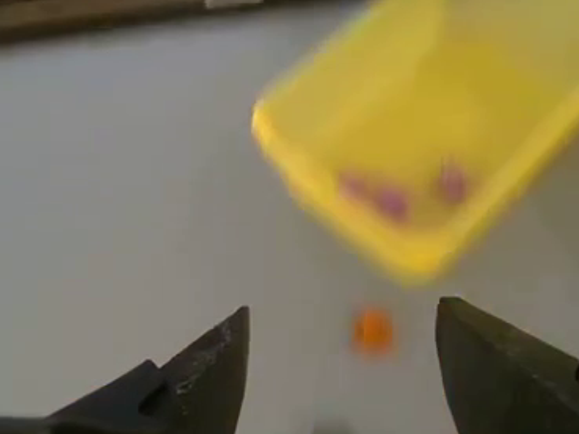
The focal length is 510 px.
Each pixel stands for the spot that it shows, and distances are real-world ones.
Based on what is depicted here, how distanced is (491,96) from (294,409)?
23.1 cm

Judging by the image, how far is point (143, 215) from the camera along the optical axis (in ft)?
1.116

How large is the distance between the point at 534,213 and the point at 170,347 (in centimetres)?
22.1

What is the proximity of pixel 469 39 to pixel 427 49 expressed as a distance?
0.032 metres

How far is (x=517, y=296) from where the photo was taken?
264 mm

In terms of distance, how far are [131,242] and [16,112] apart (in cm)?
17.9

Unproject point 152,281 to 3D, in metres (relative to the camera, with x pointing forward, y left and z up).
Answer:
(0.313, 0.084, -0.040)

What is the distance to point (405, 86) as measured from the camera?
13.68 inches

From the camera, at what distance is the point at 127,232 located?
1.102 feet

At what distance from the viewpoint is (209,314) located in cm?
29.4

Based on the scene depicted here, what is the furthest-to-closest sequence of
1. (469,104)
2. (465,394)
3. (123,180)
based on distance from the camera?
(123,180), (469,104), (465,394)

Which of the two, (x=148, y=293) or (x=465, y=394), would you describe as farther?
(x=148, y=293)

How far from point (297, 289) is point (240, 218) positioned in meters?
0.062

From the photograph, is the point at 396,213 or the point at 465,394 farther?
the point at 396,213

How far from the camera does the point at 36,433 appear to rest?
0.034 meters

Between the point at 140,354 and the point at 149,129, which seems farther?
the point at 149,129

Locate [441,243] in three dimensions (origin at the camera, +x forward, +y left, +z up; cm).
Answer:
(22.7, -6.8, -1.2)

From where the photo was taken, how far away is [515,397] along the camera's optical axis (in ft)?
0.248

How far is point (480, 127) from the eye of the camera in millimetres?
320

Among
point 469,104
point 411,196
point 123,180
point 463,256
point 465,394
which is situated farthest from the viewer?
point 123,180

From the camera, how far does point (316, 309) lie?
0.283 metres

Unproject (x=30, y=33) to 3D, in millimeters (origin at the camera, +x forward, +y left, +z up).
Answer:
(458, 230, 163)

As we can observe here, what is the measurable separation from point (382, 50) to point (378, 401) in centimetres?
20.6
